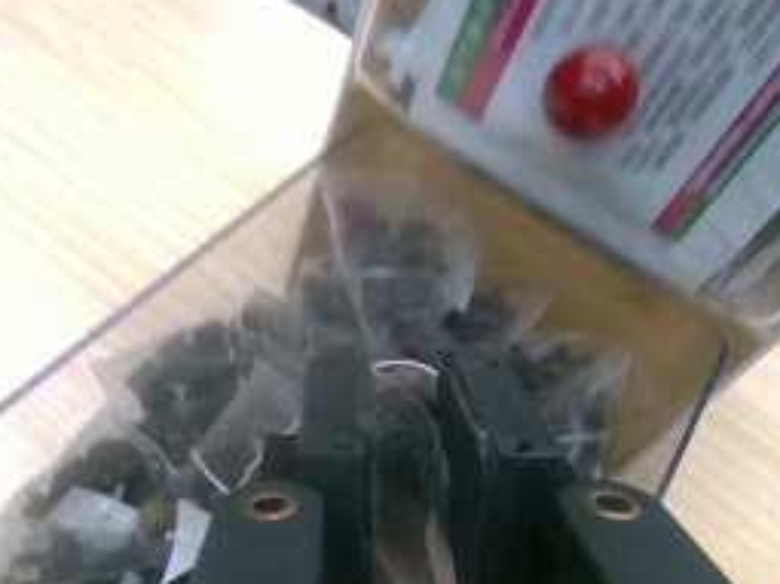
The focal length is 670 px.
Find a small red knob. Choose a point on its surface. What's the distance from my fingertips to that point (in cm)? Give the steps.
Where the fingertips would meet: at (391, 390), depth: about 11.2 cm
Small red knob: at (588, 93), depth: about 12.2 cm
Forward = object depth - fingertip depth = 12.2 - 11.2 = 1.0 cm
Right of the fingertips: about 3.7 cm
Down from the fingertips: about -5.4 cm
Straight-line distance = sqrt(forward^2 + right^2 + down^2) = sqrt(1.0^2 + 3.7^2 + (-5.4)^2) = 6.6 cm
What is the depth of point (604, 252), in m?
0.152
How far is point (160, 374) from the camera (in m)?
0.160
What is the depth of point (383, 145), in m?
0.179
